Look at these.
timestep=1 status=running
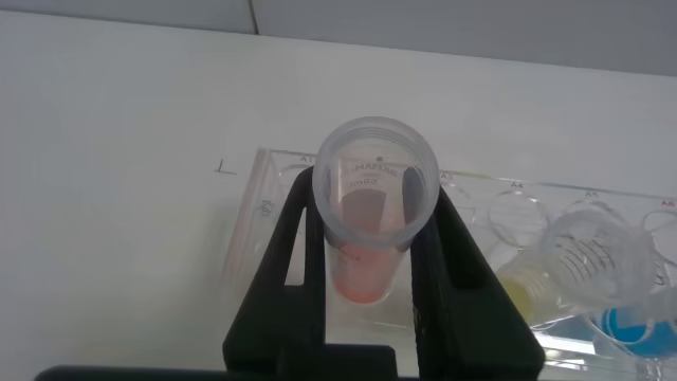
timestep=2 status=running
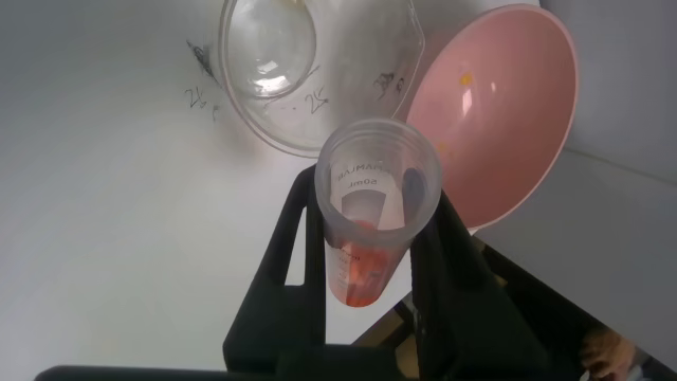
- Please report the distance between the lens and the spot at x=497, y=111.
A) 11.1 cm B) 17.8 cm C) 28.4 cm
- C
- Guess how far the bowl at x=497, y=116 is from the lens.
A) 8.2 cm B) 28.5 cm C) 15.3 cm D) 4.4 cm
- B
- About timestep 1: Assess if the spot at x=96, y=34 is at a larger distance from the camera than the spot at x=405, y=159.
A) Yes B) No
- A
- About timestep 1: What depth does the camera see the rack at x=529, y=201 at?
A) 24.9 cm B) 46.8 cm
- A
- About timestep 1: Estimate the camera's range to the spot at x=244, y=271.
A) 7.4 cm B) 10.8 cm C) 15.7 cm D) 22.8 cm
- D
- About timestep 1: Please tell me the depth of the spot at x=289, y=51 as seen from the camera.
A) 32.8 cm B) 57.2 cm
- A
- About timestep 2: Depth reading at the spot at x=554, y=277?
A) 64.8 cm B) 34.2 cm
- A
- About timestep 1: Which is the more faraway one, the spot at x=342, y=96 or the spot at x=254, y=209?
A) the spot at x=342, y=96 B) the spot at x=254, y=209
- A
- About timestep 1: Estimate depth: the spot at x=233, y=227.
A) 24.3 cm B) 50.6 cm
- A
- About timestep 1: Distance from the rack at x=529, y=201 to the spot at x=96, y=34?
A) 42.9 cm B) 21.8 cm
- A
